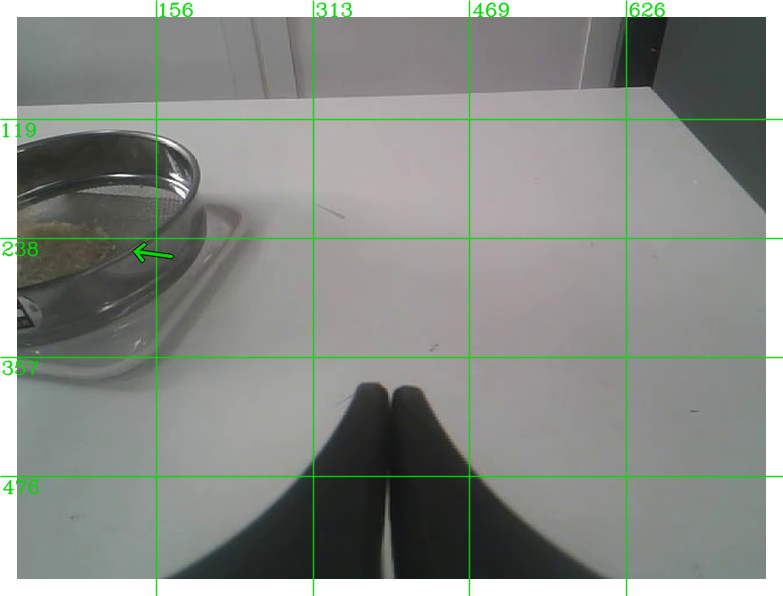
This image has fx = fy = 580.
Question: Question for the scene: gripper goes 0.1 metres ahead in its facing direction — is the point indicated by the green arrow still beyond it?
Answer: Yes

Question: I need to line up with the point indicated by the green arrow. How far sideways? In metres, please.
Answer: 0.152 metres to the left

